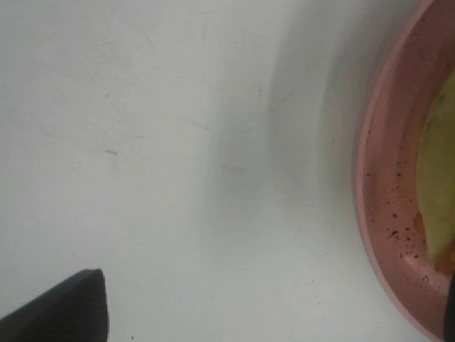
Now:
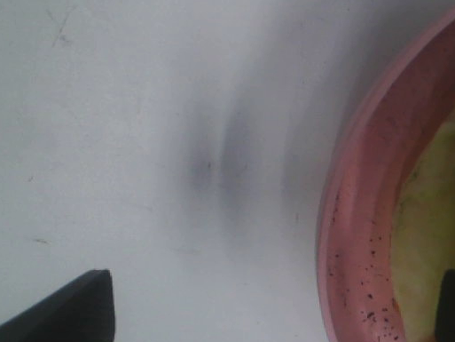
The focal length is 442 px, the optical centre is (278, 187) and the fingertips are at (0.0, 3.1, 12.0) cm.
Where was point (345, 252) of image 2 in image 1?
[375, 173]
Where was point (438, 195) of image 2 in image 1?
out of view
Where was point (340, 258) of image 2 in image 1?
[370, 177]
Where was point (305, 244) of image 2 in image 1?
[339, 167]
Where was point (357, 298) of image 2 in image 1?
[384, 216]
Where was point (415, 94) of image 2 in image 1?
[442, 28]
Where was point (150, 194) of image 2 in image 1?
[208, 114]
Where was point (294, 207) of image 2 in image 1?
[331, 134]
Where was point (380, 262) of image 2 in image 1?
[404, 184]
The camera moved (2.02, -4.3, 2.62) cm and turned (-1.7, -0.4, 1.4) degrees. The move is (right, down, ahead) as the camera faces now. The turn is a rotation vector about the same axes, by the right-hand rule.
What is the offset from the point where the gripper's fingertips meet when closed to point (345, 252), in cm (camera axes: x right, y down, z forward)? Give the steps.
Same point in image 1: (375, 173)
Lens distortion: small
Without the rotation = (375, 173) rotated by (1.7, 0.4, -1.4) degrees = (378, 157)
Disparity in y = 157 - 252 = -95 px
Pixels from centre = 157 - 187 = -30 px
Depth = (focal length * move down - pixels from centre * move ahead) / disparity = (442 * (-4.3) - (-30) * 2.62) / (-95) = (-1900.6 - (-78.6)) / (-95) = -1822 / (-95) = 19.2 cm
Right of the camera = (x - centre x) * depth / focal length = (345 - 278) * 19.2 / 442 = 2.9 cm
Down from the camera = (y - centre y) * depth / focal length = (252 - 187) * 19.2 / 442 = 2.8 cm
From the fingertips = (right, down, depth) - fingertips = (2.9, 2.8, 19.2) - (0.0, 3.1, 12.0) = (2.9, -0.3, 7.2) cm
Would closing now pinch that exact spot? no
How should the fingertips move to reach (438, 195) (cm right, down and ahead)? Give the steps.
Same point in image 1: out of view, so can't triangulate
Depth by eye: about 16.9 cm
Right of the camera = (x - centre x) * depth / focal length = (438 - 278) * 16.9 / 442 = 6.1 cm
Down from the camera = (y - centre y) * depth / focal length = (195 - 187) * 16.9 / 442 = 0.3 cm
From the fingertips = (right, down, depth) - fingertips = (6.1, 0.3, 16.9) - (0.0, 3.1, 12.0) = (6.1, -2.8, 4.9) cm
Would closing now pinch that exact spot? no
